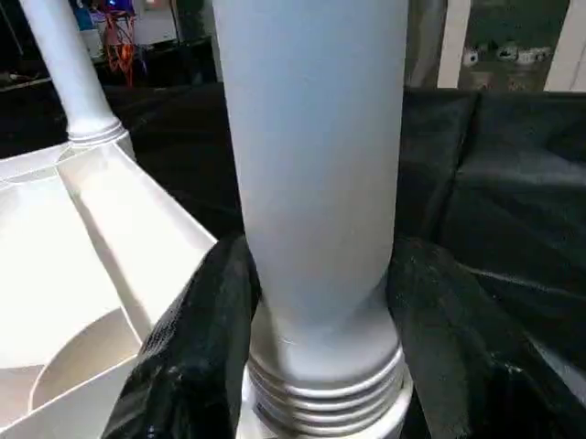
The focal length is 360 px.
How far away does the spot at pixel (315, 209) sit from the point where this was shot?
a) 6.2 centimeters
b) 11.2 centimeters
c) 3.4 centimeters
a
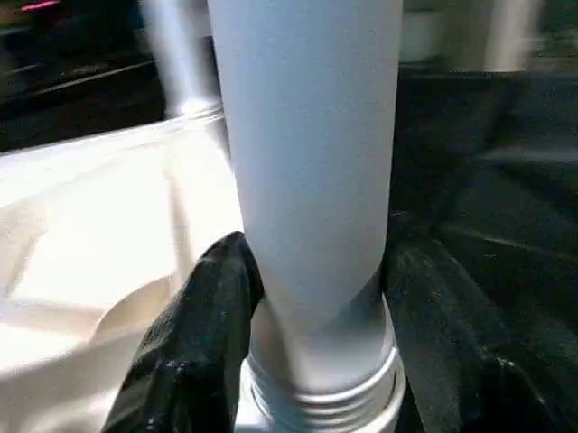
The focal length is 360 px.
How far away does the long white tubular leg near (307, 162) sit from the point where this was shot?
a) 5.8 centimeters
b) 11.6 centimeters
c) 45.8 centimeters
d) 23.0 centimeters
a
